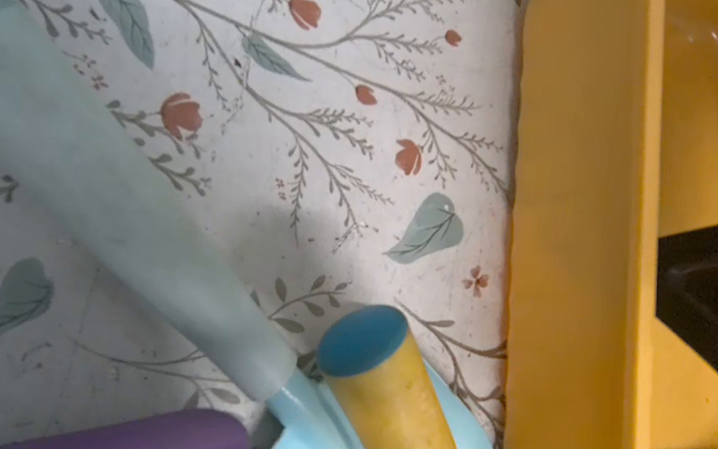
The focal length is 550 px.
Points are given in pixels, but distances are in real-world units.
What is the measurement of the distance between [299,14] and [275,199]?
2.21 inches

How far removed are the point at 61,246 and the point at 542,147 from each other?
6.05 inches

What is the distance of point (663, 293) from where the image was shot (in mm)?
176

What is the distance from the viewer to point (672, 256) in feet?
0.569

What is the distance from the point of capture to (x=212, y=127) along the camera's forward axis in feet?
0.531

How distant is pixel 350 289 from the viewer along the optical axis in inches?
6.97

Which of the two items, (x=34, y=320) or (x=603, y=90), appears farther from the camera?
(x=603, y=90)

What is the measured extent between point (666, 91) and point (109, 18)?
233 millimetres

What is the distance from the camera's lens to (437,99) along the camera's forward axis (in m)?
0.202

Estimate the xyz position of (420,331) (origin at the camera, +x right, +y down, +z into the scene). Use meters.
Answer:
(0.021, 0.035, 0.188)

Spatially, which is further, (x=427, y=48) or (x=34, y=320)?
(x=427, y=48)

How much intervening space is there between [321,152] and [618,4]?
9.5 cm

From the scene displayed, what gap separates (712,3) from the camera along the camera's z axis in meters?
0.262

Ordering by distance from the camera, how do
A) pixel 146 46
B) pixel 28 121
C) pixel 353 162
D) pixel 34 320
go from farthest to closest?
pixel 353 162, pixel 146 46, pixel 34 320, pixel 28 121

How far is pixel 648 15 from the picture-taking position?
0.515 feet

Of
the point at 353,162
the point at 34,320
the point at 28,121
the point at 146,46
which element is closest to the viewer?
the point at 28,121

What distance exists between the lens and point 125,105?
15.0 cm

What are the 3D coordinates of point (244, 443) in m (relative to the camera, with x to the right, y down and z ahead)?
(-0.028, 0.049, 0.125)

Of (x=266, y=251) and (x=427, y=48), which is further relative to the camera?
(x=427, y=48)

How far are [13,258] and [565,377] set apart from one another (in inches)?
6.24

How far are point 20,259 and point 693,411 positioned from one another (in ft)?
0.897

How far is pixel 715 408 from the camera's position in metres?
0.255

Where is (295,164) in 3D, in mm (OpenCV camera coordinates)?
(-21, -17, 173)
